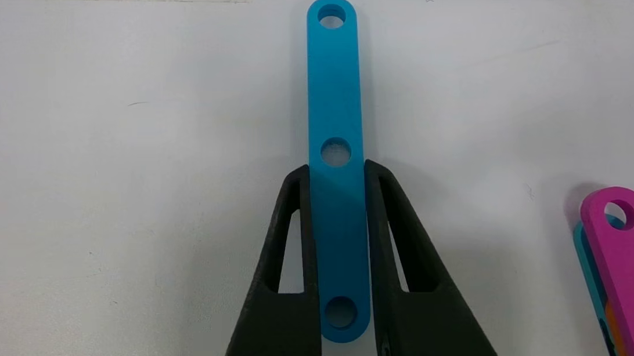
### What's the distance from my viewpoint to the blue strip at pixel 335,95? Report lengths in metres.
The depth is 0.135m.

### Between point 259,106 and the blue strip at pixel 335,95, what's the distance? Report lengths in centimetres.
That's roughly 2.9cm.

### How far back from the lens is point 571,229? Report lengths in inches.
It's 5.2in away.

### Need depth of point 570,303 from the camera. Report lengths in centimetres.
Approximately 12.7cm.

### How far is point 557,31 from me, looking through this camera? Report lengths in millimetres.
Looks like 158mm.

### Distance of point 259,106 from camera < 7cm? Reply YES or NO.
NO.

